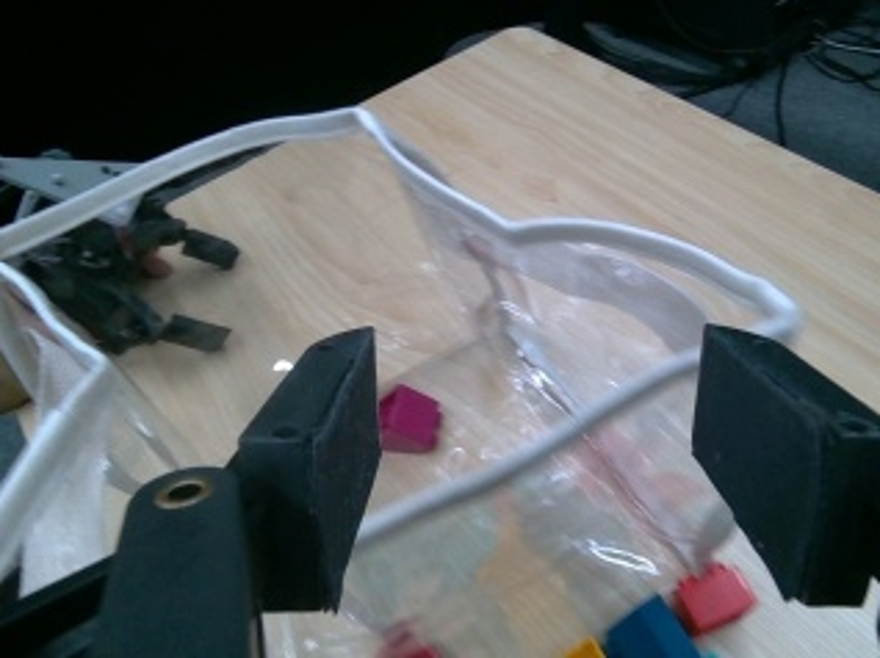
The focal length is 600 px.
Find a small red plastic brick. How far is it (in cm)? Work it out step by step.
Position in the image: (410, 416)
Edges: (409, 388), (409, 452)
Size in the image = 452 - 388 = 64 px
True size ≈ 3.9 cm
Distance = focal length × true size / size in the image = 600 × 3.9 / 64 = 36.6 cm
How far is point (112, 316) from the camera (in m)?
0.385
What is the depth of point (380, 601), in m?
0.320
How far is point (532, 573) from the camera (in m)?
0.321
